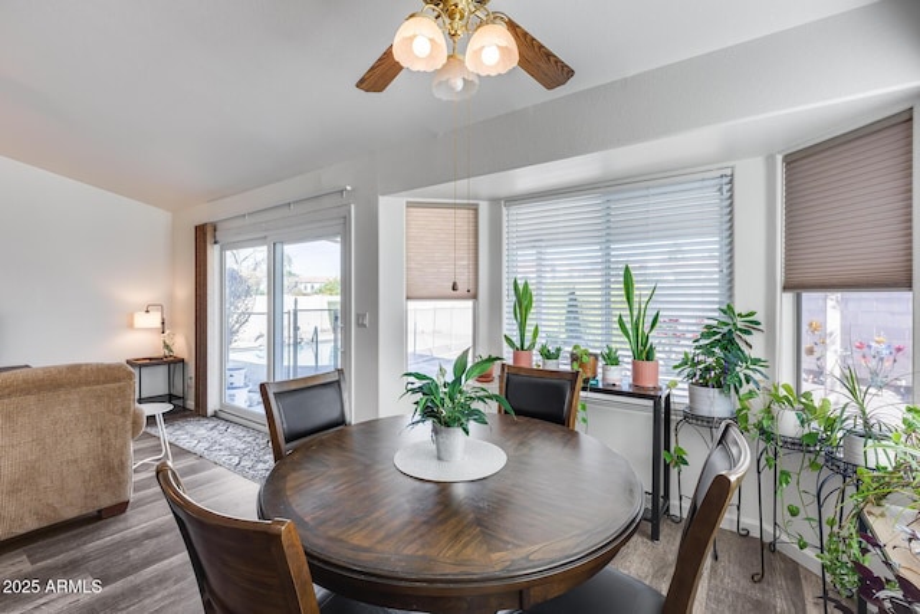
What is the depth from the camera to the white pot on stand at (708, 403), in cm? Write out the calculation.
Opposite edges: (688, 398), (734, 406)
Actual size parallel to the image plane ≈ 24.6 cm
Size in the image = √((734 − 688)² + (406 − 398)²) = 47 px
Focal length ≈ 430 px
Distance from the camera = focal length × actual size ÷ size in the image = 430 × 24.6 ÷ 47 = 225.1 cm
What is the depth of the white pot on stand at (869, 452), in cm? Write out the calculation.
Opposite edges: (842, 444), (893, 459)
Actual size parallel to the image plane ≈ 21.0 cm
Size in the image = √((893 − 842)² + (459 − 444)²) = 53 px
Distance from the camera = focal length × actual size ÷ size in the image = 430 × 21.0 ÷ 53 = 170.4 cm
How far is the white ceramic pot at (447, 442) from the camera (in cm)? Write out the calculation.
Opposite edges: (449, 426), (449, 461)
Actual size parallel to the image plane ≈ 11.5 cm
Size in the image = 461 − 426 = 35 px
Distance from the camera = focal length × actual size ÷ size in the image = 430 × 11.5 ÷ 35 = 141.3 cm
